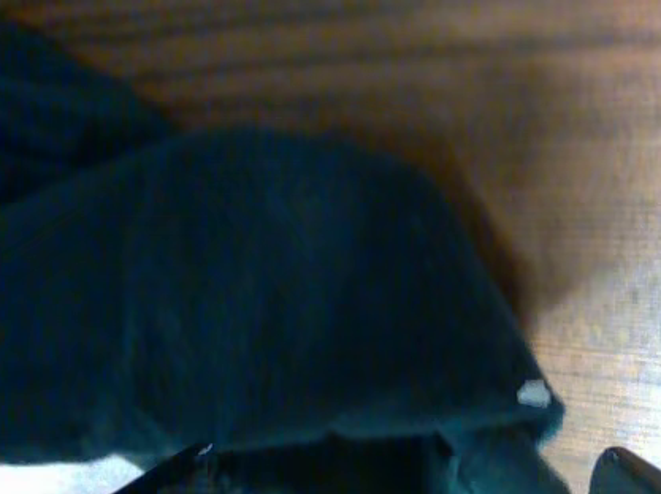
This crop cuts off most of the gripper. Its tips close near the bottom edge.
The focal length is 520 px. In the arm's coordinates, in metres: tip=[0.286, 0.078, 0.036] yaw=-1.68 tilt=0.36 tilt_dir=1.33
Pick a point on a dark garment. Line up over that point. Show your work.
Dark garment: at (246, 247)
Going straight down, the gripper lands at: (469, 353)
Gap right in the image ~ -0.042 m
Gap up in the image ~ 0.035 m
Image right, in the arm's axes = (cos(yaw), sin(yaw)) = (cos(-1.68), sin(-1.68)) = (-0.109, -0.994)
Image up, in the arm's axes = (-sin(yaw), cos(yaw)) = (0.994, -0.109)
Move = gap right * image right + gap up * image up = -0.042 * (-0.109, -0.994) + 0.035 * (0.994, -0.109) = (0.039, 0.038) m
Target = tip + move = (0.286, 0.078) + (0.039, 0.038) = (0.325, 0.116) m
Length of the move = sqrt(0.039**2 + 0.038**2) = 0.054 m
Lined up already (within 0.02 m)? 0.054 >= 0.02, so no
